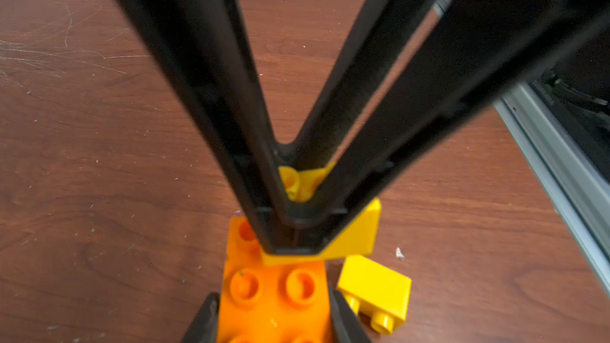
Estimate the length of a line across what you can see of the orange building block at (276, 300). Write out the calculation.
Actual size ≈ 3.4 cm
Edge pixels: (220, 300), (328, 300)
Size in pixels = 328 - 220 = 108 px
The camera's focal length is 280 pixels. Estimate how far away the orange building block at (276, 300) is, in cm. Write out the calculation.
Distance from the camera = focal length · actual size / size in pixels = 280 · 3.4 / 108 = 8.8 cm
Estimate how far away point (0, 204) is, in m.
0.180
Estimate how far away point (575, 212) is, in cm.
18.4
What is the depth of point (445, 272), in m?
0.152
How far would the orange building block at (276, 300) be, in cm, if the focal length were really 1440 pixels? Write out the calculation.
Distance from the camera = focal length · actual size / size in pixels = 1440 · 3.4 / 108 = 45.3 cm
